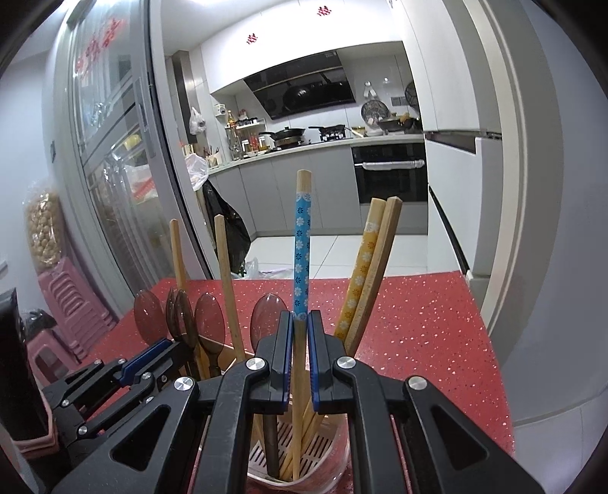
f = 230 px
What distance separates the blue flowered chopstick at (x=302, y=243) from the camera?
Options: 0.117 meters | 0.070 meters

0.117 meters

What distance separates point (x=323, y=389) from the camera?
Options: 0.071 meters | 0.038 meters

0.071 meters

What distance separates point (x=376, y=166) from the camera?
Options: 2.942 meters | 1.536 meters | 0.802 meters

1.536 meters

